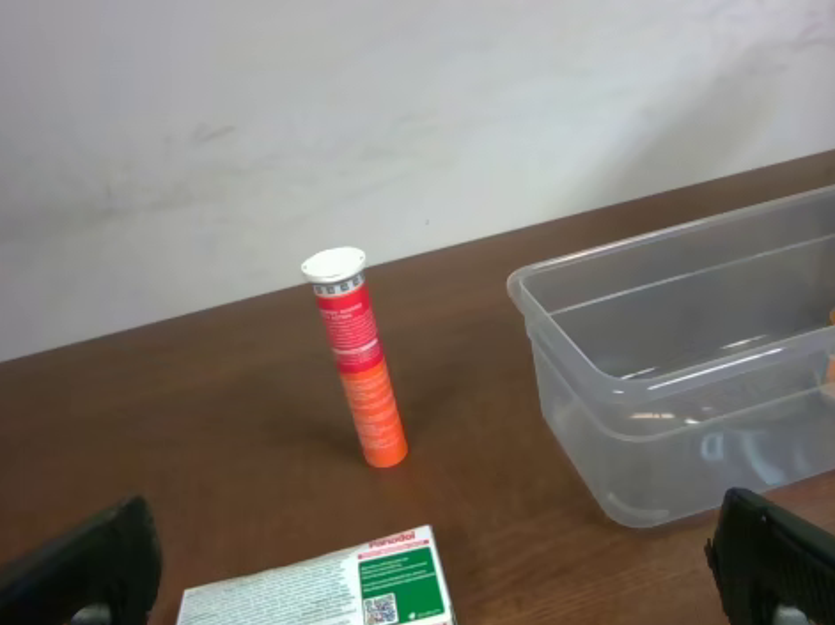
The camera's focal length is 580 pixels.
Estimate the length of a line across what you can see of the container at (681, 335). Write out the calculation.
True size ≈ 16.0 cm
Edge pixels: (736, 210), (810, 475)
Apparent size = sqrt((810 - 736)^2 + (475 - 210)^2) = 275 px
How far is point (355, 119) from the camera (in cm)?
57.4
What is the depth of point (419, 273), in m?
0.602
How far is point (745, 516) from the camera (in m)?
0.086
